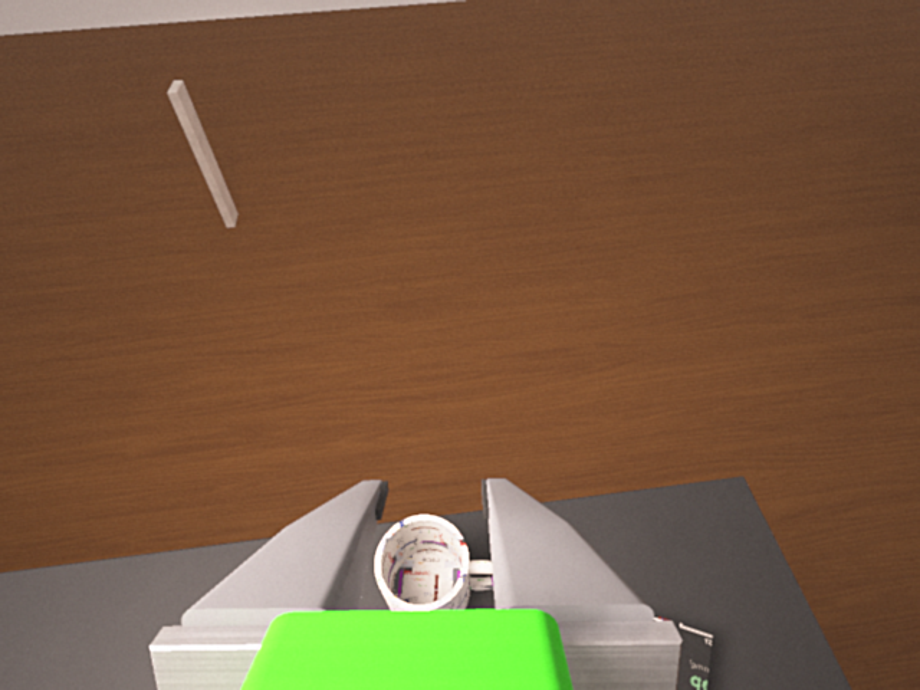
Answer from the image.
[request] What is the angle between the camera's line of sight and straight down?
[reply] 40°
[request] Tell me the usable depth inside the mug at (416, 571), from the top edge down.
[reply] 3 inches
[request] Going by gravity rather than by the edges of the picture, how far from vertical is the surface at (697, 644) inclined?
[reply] 75°
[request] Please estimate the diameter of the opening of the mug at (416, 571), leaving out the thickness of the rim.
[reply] 3 inches
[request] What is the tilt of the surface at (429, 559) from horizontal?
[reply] 0°
